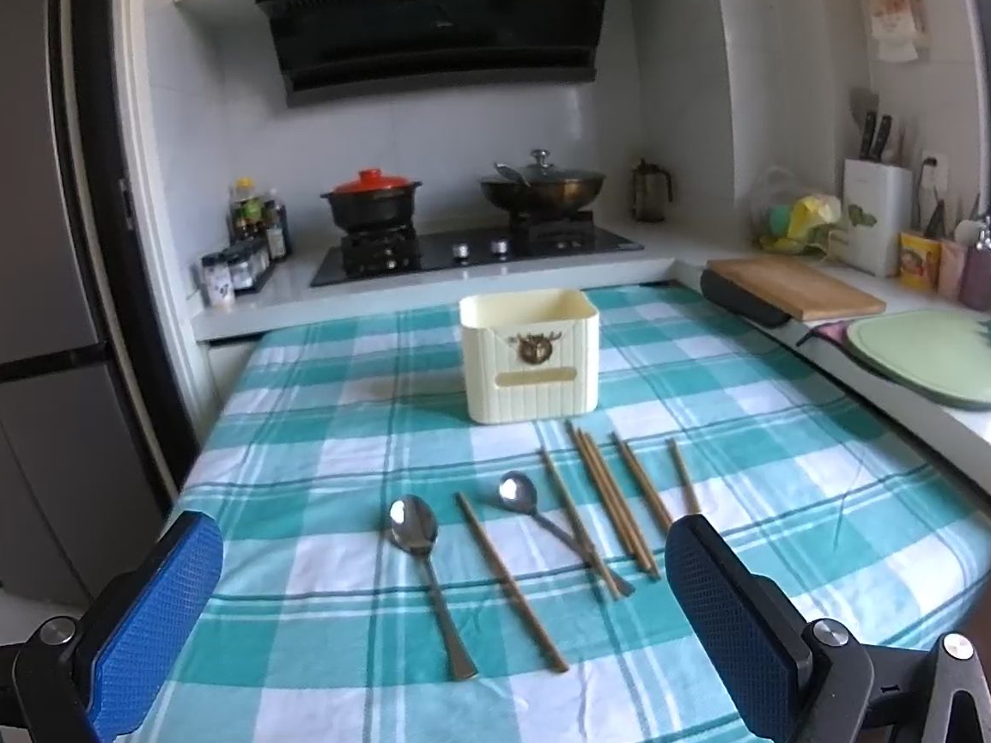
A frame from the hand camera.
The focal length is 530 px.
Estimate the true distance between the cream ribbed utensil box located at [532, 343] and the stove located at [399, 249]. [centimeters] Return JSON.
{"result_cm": 72.1}
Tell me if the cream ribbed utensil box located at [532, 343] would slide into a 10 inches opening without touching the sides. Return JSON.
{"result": true}
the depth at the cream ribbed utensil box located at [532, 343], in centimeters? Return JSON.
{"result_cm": 59.3}
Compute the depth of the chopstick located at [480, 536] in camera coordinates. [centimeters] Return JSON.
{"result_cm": 46.2}
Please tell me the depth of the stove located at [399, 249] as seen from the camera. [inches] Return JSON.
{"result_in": 48.7}
